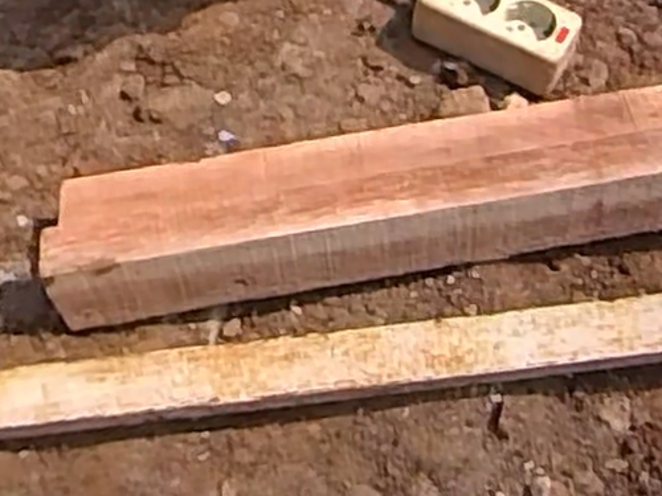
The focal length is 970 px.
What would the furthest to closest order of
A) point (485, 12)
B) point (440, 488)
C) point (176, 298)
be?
point (485, 12) > point (176, 298) > point (440, 488)

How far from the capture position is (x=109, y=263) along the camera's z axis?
0.56m

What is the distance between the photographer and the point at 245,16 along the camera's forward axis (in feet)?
2.37

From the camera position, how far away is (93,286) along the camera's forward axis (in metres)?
0.56

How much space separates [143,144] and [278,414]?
0.23 metres

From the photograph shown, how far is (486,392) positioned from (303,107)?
0.25 metres

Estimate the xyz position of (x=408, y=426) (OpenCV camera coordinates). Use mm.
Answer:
(44, 101, 547)

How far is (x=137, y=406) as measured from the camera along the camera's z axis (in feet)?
1.75

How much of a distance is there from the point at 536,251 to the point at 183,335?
8.95 inches

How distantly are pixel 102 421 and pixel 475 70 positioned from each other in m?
0.35

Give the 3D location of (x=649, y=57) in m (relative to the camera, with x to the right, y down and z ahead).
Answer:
(0.241, -0.145, 0.717)

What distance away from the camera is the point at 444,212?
0.56 m

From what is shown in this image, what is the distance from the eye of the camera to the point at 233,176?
2.022 ft

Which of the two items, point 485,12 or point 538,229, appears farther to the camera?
point 485,12

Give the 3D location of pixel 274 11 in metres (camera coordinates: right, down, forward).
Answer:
(-0.041, -0.176, 0.725)

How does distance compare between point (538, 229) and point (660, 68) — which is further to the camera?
point (660, 68)

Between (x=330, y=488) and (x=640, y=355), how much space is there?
0.615ft

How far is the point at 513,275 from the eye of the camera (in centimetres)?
60.1

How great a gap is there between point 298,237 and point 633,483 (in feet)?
0.79

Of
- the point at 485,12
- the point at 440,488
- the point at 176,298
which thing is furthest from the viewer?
the point at 485,12

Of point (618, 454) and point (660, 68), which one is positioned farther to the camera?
point (660, 68)

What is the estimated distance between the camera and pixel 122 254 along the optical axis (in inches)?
21.88

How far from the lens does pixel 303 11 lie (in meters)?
0.73
